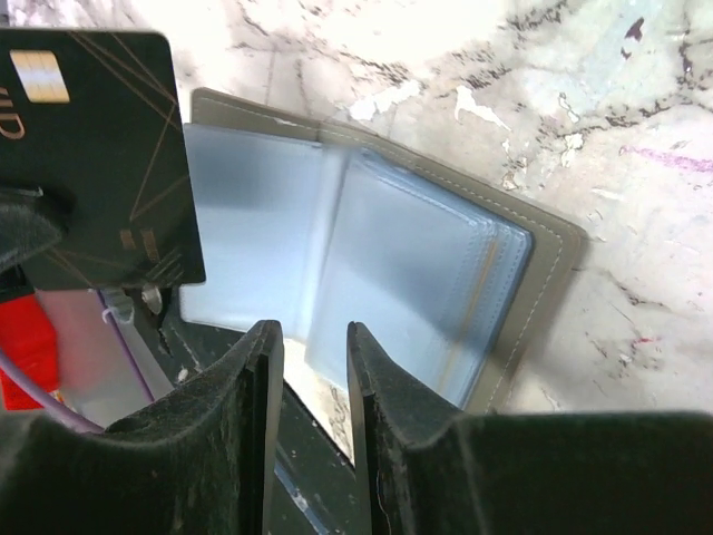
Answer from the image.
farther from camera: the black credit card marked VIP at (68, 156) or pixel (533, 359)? pixel (533, 359)
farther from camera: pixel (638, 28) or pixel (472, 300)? pixel (472, 300)
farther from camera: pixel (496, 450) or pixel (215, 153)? pixel (215, 153)
